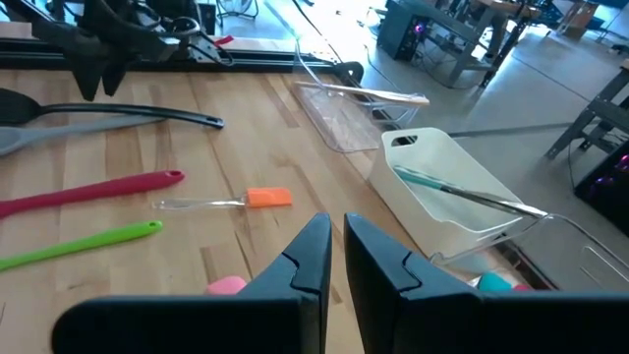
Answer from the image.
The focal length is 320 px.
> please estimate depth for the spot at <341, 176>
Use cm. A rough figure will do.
51 centimeters
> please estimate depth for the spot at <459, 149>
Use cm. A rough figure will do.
51 centimeters
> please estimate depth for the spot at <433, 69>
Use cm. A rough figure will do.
342 centimeters
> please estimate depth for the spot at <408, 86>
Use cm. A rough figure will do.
304 centimeters
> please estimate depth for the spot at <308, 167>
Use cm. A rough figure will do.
51 centimeters
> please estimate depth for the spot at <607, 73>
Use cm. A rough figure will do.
439 centimeters
